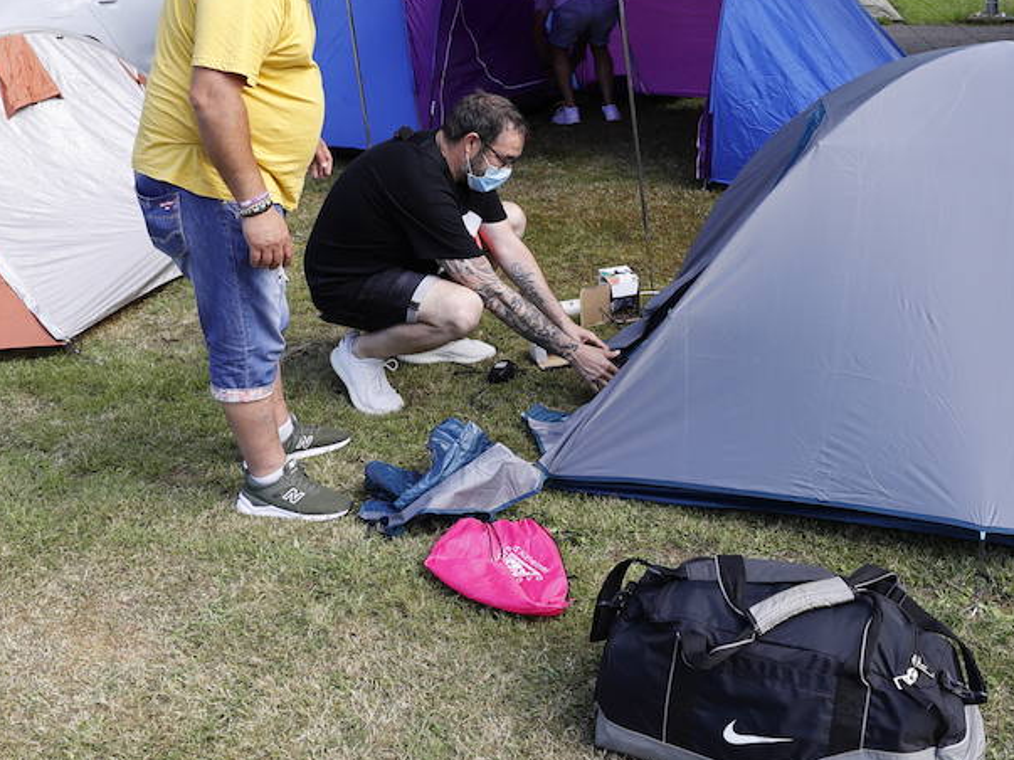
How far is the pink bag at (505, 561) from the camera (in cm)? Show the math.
Edge pixels: (425, 566), (563, 566)
Real size ≈ 37.3 cm
Apparent size = 563 - 425 = 138 px
Focal length ≈ 1190 px
Depth = focal length × real size / apparent size = 1190 × 37.3 / 138 = 321.6 cm
